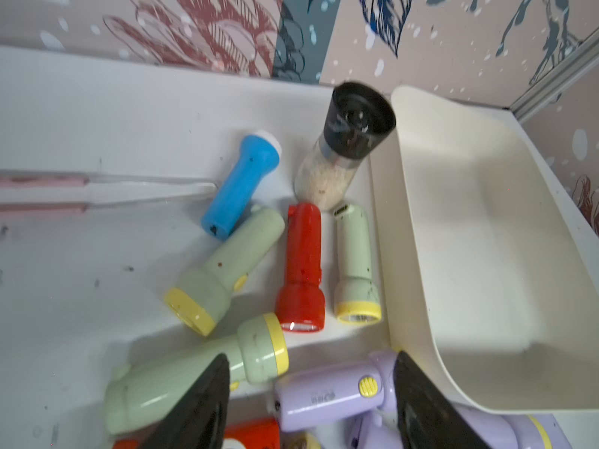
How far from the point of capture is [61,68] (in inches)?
11.66

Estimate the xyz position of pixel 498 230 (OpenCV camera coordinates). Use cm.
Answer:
(32.1, 0.9, 39.3)

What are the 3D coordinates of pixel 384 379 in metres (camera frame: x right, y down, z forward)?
(0.072, 0.123, 0.212)

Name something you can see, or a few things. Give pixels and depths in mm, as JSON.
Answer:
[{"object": "cream-white shallow rectangular plastic tray", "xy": [497, 272], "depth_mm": 353}]

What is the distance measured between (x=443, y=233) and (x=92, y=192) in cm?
42.1

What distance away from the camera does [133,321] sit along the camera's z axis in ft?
0.71

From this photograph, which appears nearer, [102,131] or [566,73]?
[102,131]

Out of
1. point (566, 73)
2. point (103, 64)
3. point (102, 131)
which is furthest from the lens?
point (566, 73)

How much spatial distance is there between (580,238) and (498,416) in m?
0.43

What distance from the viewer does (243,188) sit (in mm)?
256

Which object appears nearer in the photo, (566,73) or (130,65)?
(130,65)

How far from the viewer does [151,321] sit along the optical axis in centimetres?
21.9

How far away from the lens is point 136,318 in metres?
0.22

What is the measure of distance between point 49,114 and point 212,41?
0.707ft

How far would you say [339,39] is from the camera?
0.40m

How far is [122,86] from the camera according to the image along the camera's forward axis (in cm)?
30.9

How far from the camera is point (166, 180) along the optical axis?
0.28 m

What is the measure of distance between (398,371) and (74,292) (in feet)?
0.82
